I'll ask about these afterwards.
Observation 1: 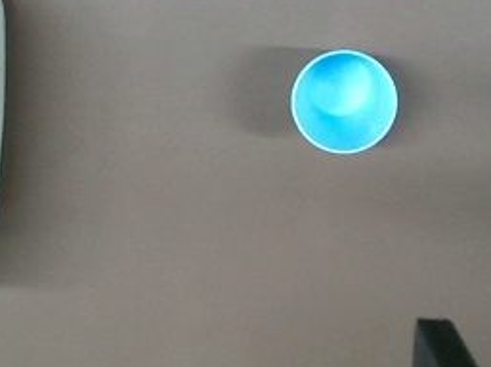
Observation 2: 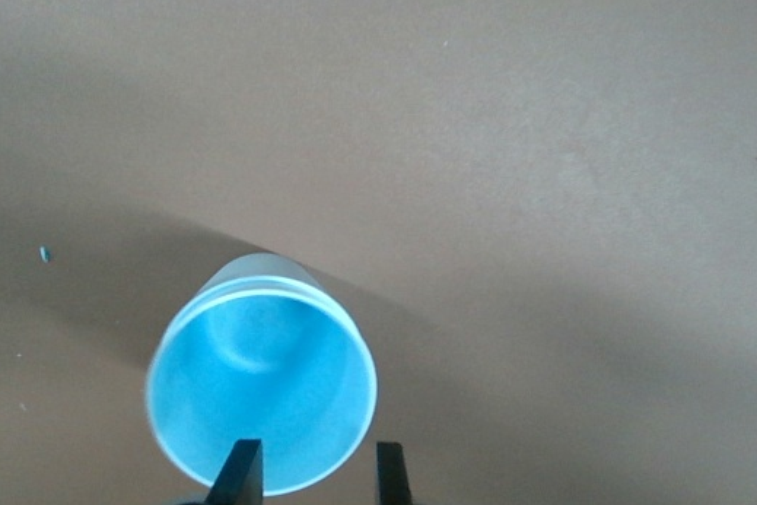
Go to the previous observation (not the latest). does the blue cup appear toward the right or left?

Right.

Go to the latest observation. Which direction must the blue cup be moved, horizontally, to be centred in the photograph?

Right.

